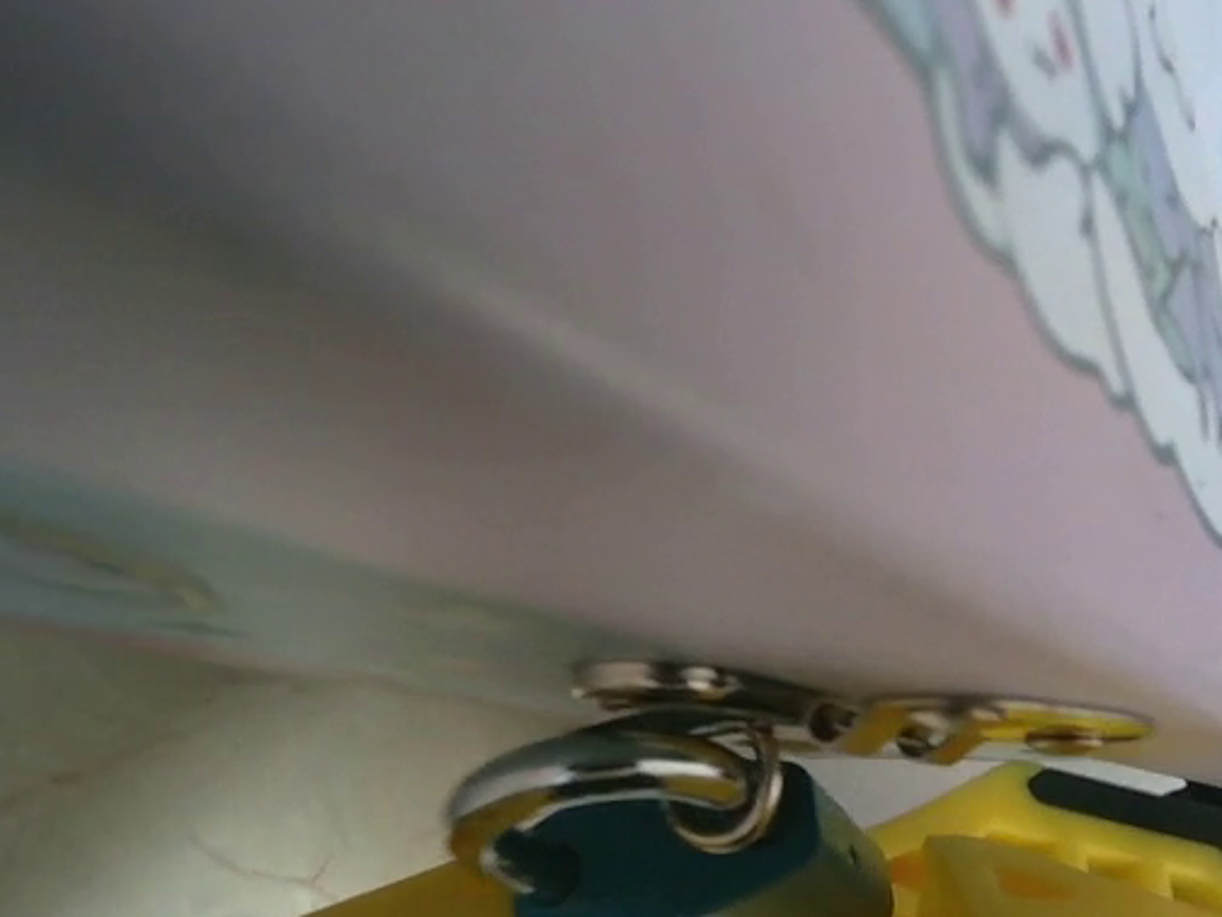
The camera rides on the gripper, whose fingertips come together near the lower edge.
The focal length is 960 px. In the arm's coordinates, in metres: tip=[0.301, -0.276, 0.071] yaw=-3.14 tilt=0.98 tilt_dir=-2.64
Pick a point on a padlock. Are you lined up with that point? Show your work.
Padlock: pixel (607, 862)
Spot straight below the gripper: (429, 786)
Offset right in the picture ~ -0.023 m (measured parallel to the ground, though from here the point appears right of the landing spot)
Offset up in the picture ~ 0.012 m (measured parallel to the ground, though from here the point appears below the landing spot)
Picture right, in the arm's axes = (cos(yaw), sin(yaw)) = (cos(-3.14), sin(-3.14)) = (-1.000, -0.002)
Picture up, in the arm's axes = (-sin(yaw), cos(yaw)) = (0.002, -1.000)
Move = offset right * picture right + offset up * picture up = -0.023 * (-1.000, -0.002) + 0.012 * (0.002, -1.000) = (0.023, -0.012) m
Target = tip + move = (0.301, -0.276) + (0.023, -0.012) = (0.324, -0.288) m
Distance to move = sqrt(0.023**2 + (-0.012)**2) = 0.026 m
Lined up (within 0.02 m)? 0.026 >= 0.02, so no
